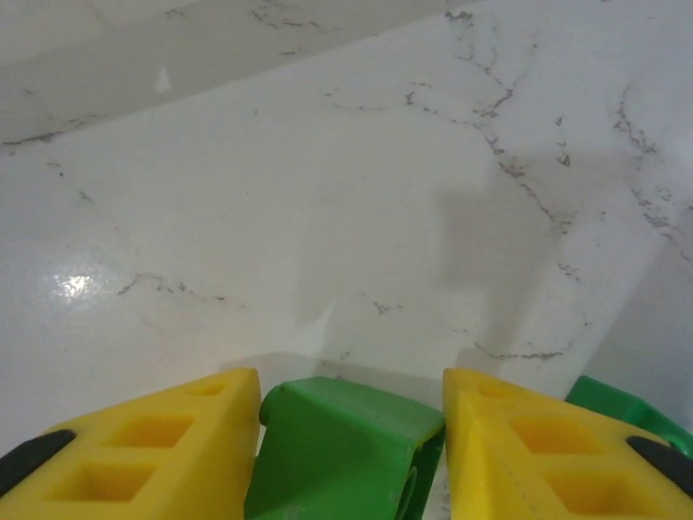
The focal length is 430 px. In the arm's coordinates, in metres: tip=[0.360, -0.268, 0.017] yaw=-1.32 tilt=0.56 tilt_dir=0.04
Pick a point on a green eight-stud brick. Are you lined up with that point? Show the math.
Green eight-stud brick: pixel (344, 450)
Going straight down, the gripper lands at: (349, 390)
Offset right in the picture ≈ -0.003 m
Offset up in the picture ≈ -0.007 m
Picture right, in the arm's axes = (cos(yaw), sin(yaw)) = (cos(-1.32), sin(-1.32)) = (0.248, -0.969)
Picture up, in the arm's axes = (-sin(yaw), cos(yaw)) = (0.969, 0.248)
Move = offset right · picture right + offset up · picture up = -0.003 · (0.248, -0.969) + (-0.007) · (0.969, 0.248) = (-0.008, 0.001) m
Goal = tip + move = (0.360, -0.268) + (-0.008, 0.001) = (0.352, -0.267) m
Length of the move = √((-0.008)² + 0.001²) = 0.008 m
Lined up (within 0.02 m)? 0.008 < 0.02, so yes
